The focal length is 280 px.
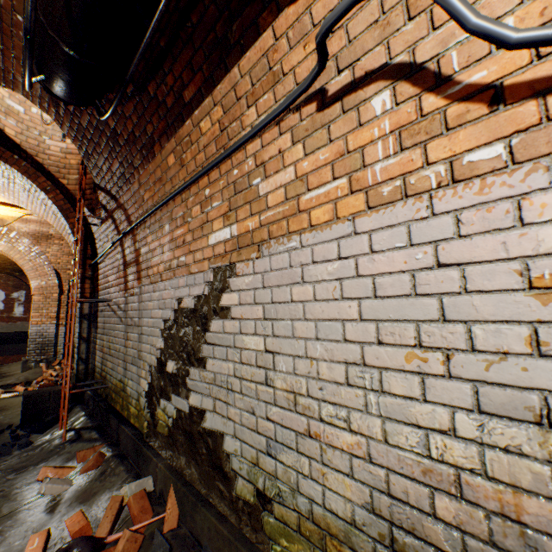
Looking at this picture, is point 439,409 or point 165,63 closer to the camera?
point 439,409

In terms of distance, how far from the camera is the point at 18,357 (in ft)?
58.7

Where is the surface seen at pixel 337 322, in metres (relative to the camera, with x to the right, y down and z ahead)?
(0.28, 0.21, 1.25)

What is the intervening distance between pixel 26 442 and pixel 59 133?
15.9ft

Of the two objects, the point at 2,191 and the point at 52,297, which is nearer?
the point at 2,191

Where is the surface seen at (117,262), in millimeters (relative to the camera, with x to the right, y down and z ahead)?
(-2318, -196, 4043)

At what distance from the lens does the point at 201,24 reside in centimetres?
176

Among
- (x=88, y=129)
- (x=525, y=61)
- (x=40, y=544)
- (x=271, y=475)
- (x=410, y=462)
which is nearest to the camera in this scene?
(x=525, y=61)

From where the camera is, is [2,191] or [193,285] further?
[2,191]

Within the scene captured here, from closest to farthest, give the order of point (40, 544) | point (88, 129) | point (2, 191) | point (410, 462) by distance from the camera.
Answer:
point (410, 462) < point (40, 544) < point (88, 129) < point (2, 191)

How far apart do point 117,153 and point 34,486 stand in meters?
3.68

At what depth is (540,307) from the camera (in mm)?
768

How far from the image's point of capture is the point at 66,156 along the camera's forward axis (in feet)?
15.7

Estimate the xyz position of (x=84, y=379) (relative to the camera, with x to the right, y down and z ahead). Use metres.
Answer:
(-3.45, 1.88, 4.98)

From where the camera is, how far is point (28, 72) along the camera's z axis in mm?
1823

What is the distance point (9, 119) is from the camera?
4.23 metres

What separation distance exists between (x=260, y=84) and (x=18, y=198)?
7.54 m

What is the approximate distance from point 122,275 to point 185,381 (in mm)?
2284

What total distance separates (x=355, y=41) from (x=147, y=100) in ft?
6.53

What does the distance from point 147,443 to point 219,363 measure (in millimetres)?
1522

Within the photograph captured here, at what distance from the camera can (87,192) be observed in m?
4.71

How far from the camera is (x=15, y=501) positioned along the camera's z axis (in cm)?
269

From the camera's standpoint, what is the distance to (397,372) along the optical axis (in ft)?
3.43
